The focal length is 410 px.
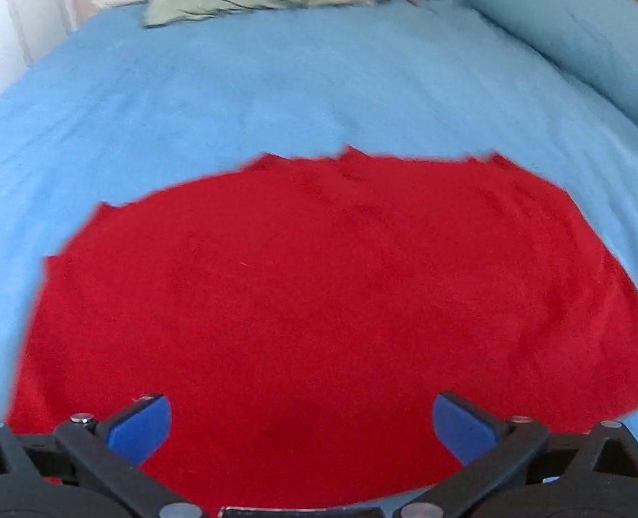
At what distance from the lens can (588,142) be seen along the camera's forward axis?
1.401 feet

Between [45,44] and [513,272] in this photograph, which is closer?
[513,272]

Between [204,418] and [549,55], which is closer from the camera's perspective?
[204,418]

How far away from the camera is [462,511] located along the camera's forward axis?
57 millimetres

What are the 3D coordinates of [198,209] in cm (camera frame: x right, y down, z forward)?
(-9.8, -4.2, 32.4)

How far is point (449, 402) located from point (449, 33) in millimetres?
827

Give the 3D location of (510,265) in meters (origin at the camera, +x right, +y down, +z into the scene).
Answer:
(0.137, 0.002, 0.269)

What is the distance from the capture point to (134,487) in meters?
0.061

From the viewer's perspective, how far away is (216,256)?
0.930ft

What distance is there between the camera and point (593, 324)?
0.236 meters

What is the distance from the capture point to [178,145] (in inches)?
16.40

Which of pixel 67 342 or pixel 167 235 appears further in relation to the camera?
pixel 167 235

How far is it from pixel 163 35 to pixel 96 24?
0.400m

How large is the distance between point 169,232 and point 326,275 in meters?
0.132

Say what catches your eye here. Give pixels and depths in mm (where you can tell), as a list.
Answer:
- rolled blue duvet (635,50)
- blue bedspread (251,88): 519 mm

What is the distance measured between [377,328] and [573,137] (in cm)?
40.4

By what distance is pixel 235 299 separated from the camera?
25.4 centimetres

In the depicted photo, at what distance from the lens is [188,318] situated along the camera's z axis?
245 mm
